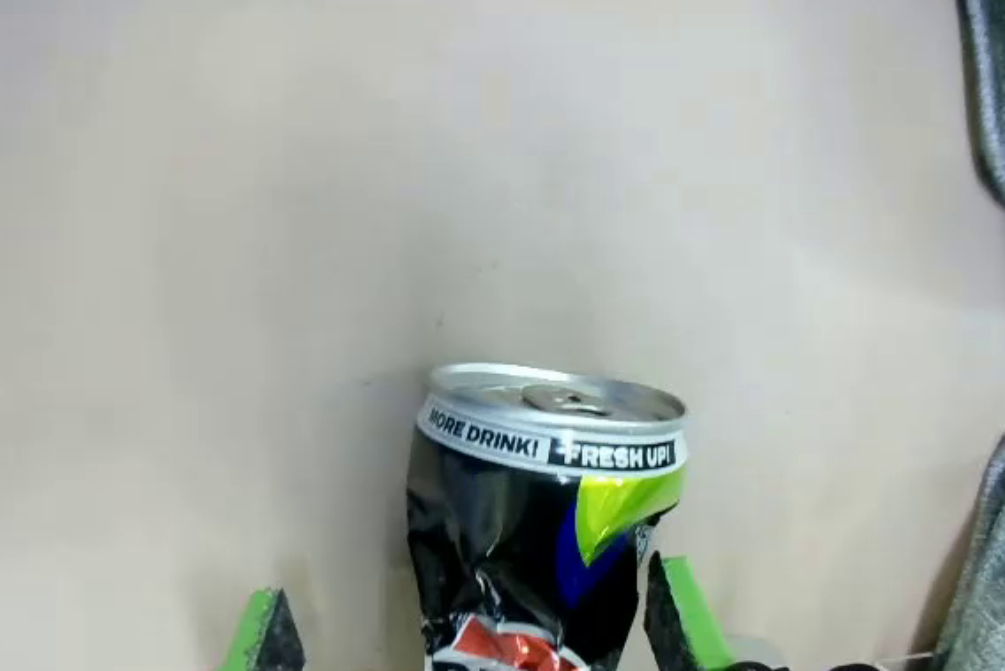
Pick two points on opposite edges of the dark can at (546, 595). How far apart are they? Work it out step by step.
Real span ≈ 4.5 cm
Endpoints: (417, 581), (637, 605)
Span in pixels = √((637 − 417)² + (605 − 581)²) = 221 px
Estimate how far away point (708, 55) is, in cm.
13.3
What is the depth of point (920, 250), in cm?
14.0
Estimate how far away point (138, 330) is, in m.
0.16
